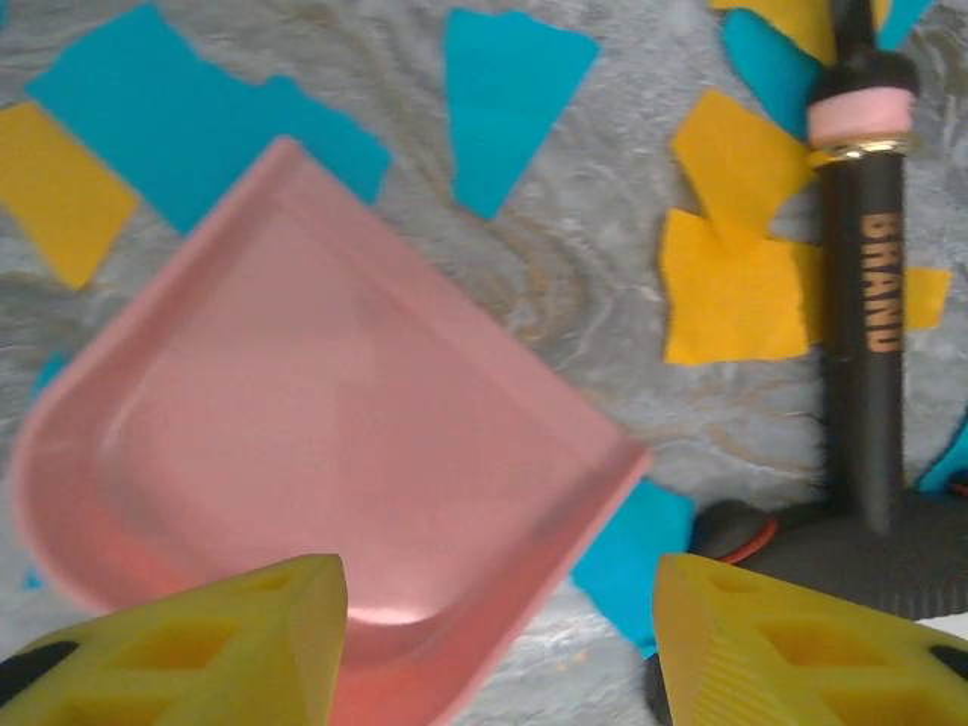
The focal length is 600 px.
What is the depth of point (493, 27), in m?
0.181
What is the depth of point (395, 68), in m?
0.179
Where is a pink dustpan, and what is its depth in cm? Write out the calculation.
Location: (300, 394)
Edge pixels: (120, 315), (502, 649)
Size in the image = sqrt((502 - 120)**2 + (649 - 315)**2) = 507 px
Real size ~ 13.8 cm
Depth = focal length * real size / size in the image = 600 * 13.8 / 507 = 16.3 cm
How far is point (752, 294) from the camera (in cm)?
19.1
